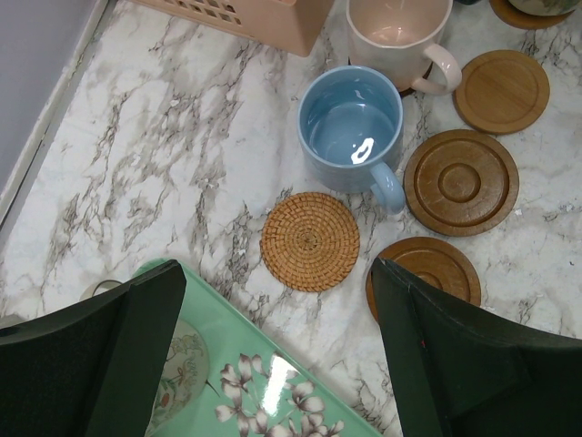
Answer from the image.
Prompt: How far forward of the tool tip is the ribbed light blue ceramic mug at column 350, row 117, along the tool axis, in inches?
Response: 9.5 in.

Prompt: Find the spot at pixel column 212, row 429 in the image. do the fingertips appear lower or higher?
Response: Higher.

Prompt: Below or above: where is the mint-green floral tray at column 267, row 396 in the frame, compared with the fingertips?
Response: Below.

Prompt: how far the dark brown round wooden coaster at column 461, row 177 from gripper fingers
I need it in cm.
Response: 28.3 cm.

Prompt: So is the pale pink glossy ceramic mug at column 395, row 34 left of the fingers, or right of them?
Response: Right.

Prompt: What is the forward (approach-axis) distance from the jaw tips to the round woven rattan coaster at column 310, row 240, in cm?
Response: 15.0 cm.

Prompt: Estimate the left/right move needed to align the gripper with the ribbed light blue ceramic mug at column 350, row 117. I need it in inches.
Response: 2.7 in right.

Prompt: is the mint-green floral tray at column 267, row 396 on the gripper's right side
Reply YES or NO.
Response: NO.

